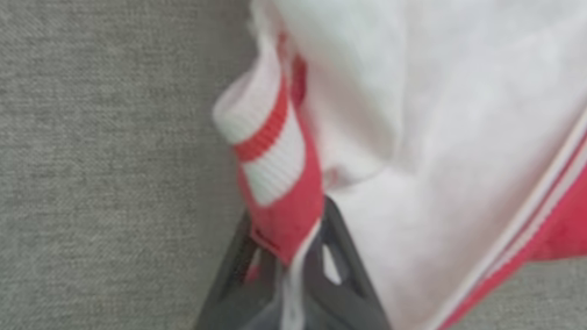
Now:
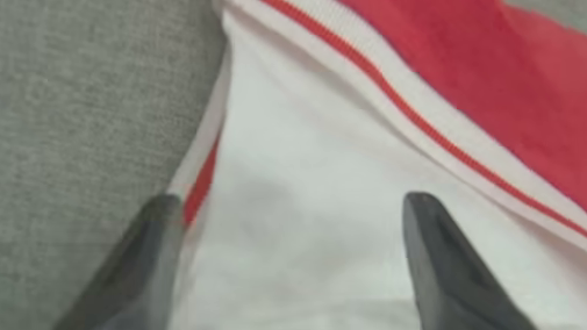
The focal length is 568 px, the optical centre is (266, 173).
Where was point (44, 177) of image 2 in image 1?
out of view
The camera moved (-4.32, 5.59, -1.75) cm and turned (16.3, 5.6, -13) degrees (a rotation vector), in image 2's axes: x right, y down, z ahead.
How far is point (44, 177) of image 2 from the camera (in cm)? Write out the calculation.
Same point in image 1: out of view, so can't triangulate
Depth: about 11.9 cm
